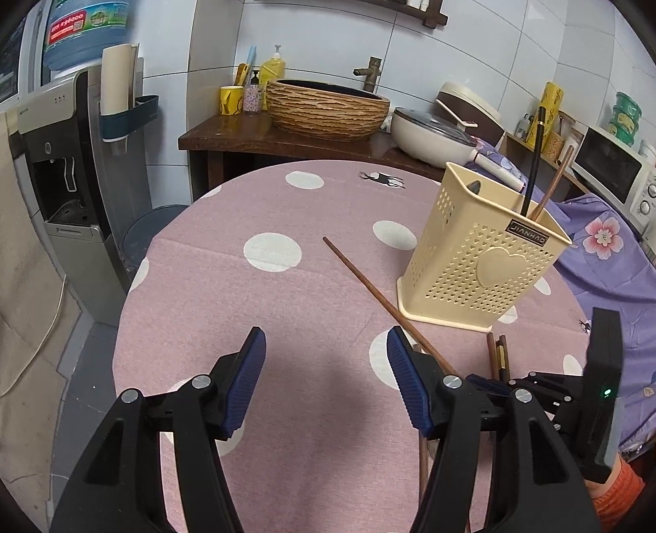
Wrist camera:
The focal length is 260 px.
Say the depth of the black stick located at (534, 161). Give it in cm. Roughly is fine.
around 19 cm
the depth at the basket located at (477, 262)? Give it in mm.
around 204 mm
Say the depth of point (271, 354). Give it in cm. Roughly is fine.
around 21 cm
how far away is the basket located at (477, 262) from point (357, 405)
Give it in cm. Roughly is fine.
around 16 cm
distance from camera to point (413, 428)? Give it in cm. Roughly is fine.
around 18 cm
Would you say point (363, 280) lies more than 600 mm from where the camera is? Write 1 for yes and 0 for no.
0
